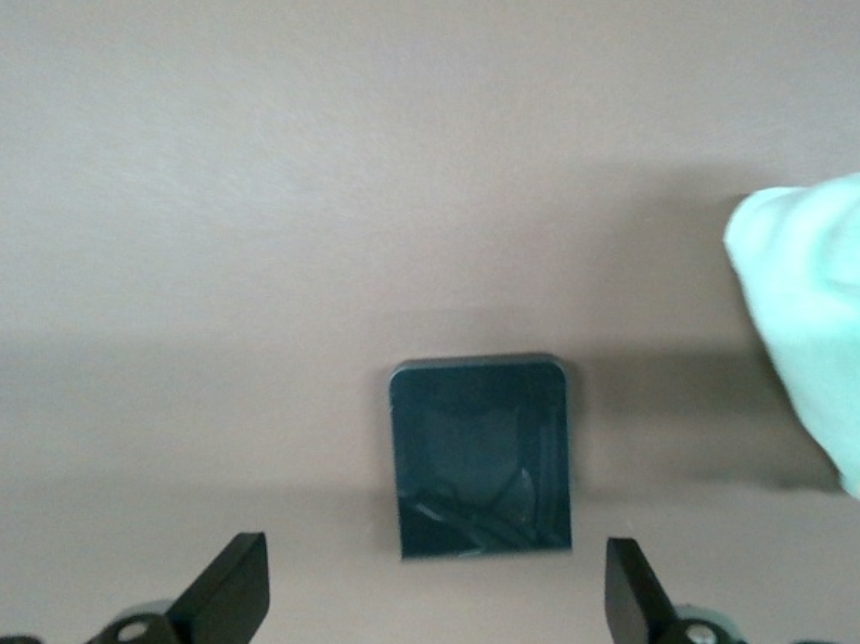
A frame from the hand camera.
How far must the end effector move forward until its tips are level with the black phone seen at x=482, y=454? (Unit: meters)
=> 0.077 m
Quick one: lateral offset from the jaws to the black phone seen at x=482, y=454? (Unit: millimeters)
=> 13 mm to the right
